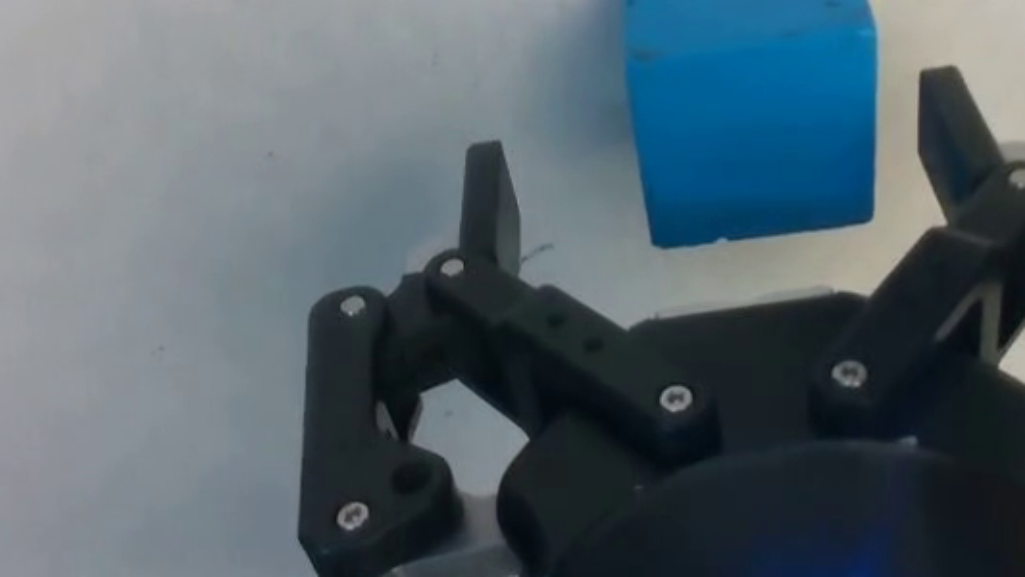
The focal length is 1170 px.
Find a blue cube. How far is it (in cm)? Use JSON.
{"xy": [749, 81], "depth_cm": 23.7}
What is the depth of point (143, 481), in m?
0.40
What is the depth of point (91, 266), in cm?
33.7
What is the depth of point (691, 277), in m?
0.33
